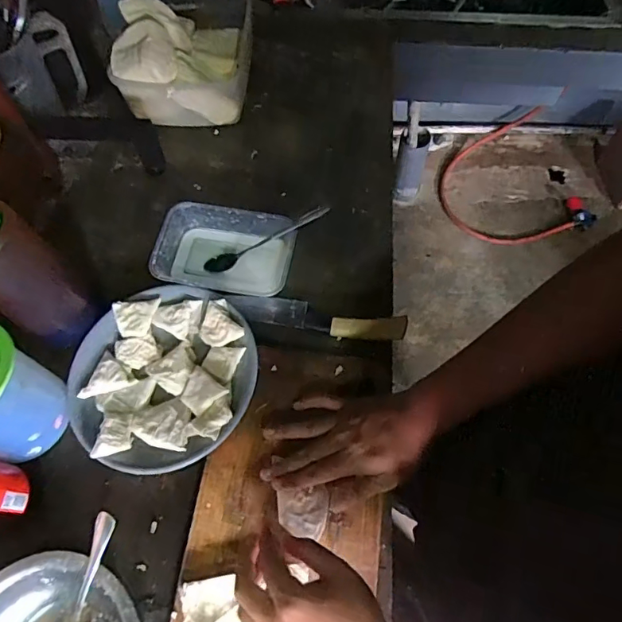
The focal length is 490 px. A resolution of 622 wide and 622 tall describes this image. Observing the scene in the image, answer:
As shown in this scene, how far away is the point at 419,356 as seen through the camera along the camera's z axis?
1416 millimetres

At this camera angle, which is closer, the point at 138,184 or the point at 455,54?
the point at 138,184

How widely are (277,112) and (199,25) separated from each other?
19.2 cm

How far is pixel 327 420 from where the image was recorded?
0.519m

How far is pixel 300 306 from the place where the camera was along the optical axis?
0.617 metres

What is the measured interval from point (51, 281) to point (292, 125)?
47.1 centimetres

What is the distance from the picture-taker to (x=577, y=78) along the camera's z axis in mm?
886

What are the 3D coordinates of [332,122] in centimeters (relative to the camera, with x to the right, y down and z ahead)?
(3.6, -31.5, 81.6)

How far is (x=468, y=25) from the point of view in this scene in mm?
857

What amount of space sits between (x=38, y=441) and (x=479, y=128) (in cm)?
170.8

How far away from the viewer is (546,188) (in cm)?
167.0

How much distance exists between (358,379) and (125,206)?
419 mm

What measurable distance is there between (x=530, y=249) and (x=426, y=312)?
1.338 ft

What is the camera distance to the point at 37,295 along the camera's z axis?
1.629 ft

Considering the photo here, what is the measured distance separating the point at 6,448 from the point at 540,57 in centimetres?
96.8

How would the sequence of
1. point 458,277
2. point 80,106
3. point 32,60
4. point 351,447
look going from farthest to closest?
point 458,277 > point 80,106 > point 32,60 > point 351,447

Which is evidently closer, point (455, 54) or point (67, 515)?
point (67, 515)

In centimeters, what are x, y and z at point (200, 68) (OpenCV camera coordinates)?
(-16.1, -35.5, 71.8)

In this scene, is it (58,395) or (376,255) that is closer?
(58,395)

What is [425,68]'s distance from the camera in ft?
2.968

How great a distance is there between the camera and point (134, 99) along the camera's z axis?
2.330 ft

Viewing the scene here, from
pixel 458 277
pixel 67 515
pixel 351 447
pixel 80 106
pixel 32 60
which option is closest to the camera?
pixel 351 447

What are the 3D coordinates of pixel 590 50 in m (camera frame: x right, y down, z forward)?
(0.473, -0.441, 0.829)
